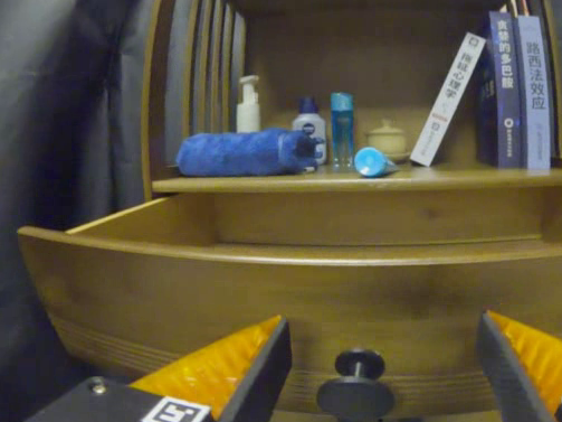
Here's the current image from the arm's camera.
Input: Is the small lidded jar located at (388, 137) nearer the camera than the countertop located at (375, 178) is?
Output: Nope
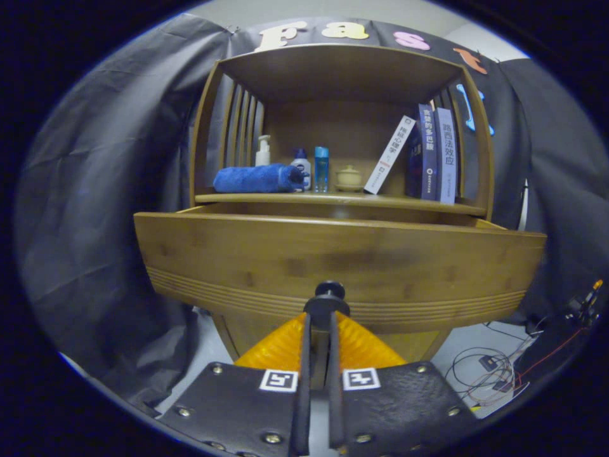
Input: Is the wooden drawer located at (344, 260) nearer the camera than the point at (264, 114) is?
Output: Yep
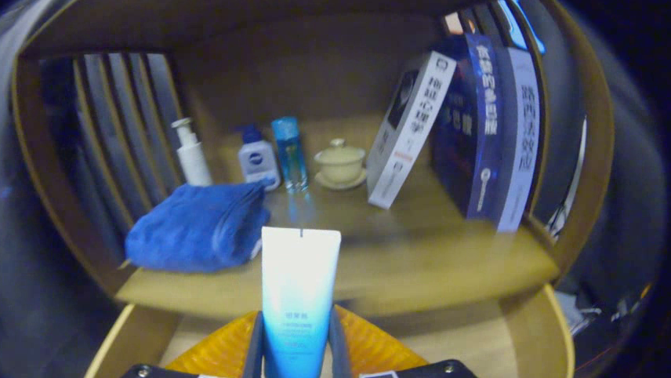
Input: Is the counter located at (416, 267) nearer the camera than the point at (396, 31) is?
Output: Yep
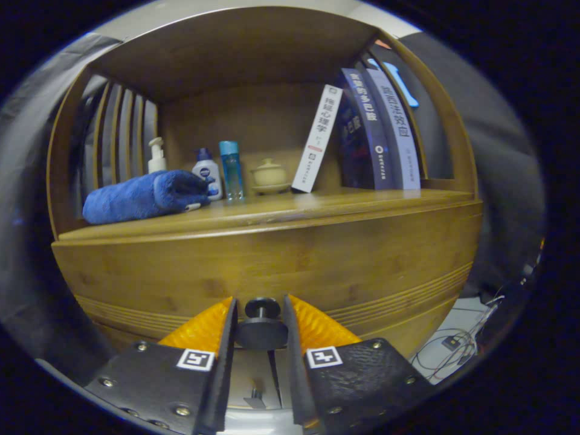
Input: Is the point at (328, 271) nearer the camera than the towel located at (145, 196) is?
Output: Yep
